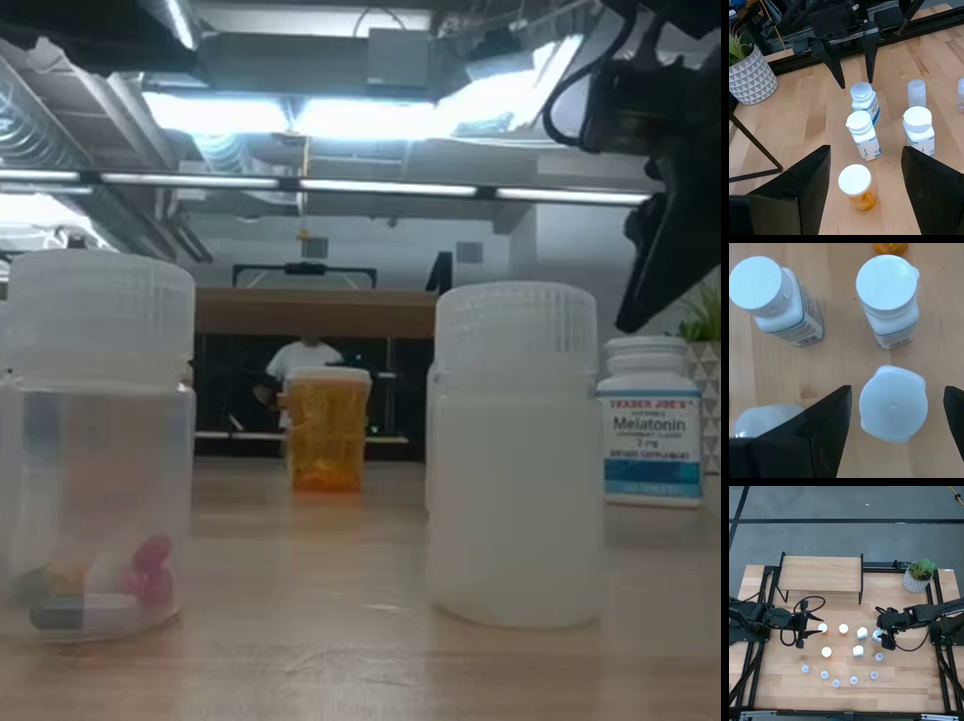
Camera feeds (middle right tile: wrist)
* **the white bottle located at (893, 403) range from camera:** 12 centimeters.
